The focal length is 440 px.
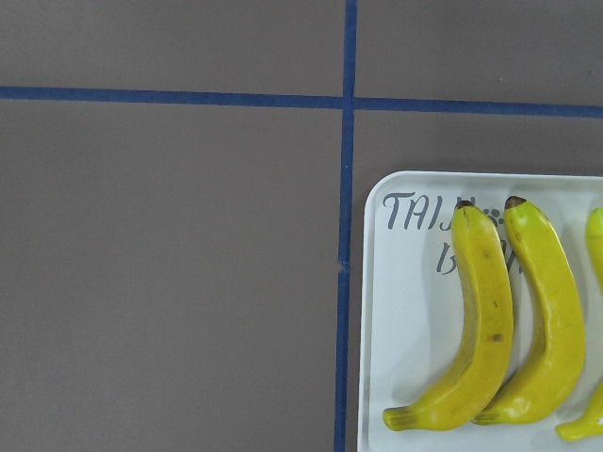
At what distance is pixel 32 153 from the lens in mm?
352

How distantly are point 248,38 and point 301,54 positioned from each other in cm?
4.5

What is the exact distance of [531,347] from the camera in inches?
15.05

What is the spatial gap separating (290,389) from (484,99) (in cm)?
29.6

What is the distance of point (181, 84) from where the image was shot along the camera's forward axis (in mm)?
354

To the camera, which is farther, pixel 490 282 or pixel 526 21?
pixel 526 21

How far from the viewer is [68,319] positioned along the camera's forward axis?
14.24 inches

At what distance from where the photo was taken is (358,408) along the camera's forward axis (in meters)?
0.374

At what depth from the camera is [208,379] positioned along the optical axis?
37.1 cm

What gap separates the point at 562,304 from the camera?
349 mm

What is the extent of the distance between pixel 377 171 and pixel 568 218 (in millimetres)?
173

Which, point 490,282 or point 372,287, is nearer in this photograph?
point 490,282

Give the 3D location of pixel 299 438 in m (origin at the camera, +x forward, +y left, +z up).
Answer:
(0.378, 0.002, -0.181)

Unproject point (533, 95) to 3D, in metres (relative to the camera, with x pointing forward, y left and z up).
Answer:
(0.370, -0.196, 0.113)

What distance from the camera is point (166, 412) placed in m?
0.371

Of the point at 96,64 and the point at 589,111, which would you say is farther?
the point at 589,111

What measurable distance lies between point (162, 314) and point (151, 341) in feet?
0.082

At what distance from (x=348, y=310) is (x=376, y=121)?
0.526ft

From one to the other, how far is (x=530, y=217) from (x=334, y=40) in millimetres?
212

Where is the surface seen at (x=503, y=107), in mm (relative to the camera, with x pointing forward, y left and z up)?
(369, -170, 102)

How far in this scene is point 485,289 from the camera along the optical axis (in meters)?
0.344
